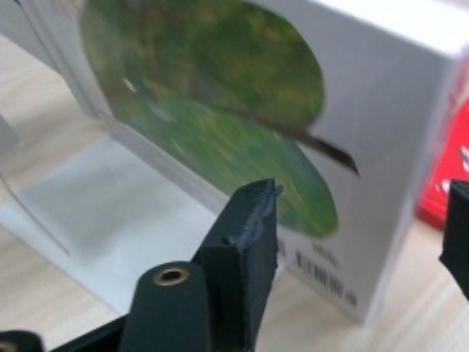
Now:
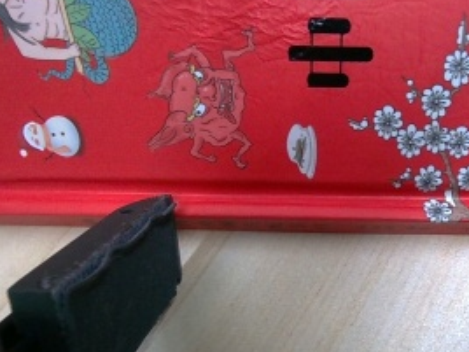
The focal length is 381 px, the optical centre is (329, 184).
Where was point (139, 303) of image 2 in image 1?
on the gripper
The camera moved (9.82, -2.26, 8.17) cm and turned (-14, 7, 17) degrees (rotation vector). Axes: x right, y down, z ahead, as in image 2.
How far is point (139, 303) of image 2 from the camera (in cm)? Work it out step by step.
In image 1: it moves with the camera, so can't triangulate
Depth by eye ≈ 7.0 cm
